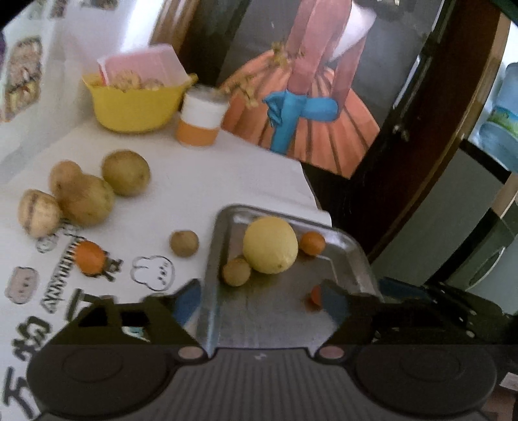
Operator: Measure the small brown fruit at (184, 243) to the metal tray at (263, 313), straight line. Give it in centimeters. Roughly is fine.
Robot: The segment joining the small brown fruit at (184, 243) and the metal tray at (263, 313) has a length of 10 centimeters.
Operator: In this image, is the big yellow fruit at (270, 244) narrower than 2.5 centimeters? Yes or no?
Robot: no
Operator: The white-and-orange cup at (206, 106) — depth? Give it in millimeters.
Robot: The camera is separated from the white-and-orange cup at (206, 106) by 356 millimeters.
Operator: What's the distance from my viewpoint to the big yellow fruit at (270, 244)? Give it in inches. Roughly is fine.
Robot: The depth of the big yellow fruit at (270, 244) is 9 inches.
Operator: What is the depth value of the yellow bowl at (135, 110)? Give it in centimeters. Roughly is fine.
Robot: The yellow bowl at (135, 110) sits 31 centimeters from the camera.
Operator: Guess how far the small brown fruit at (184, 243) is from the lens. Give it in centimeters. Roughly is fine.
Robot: Measured from the camera, the small brown fruit at (184, 243) is 22 centimeters away.
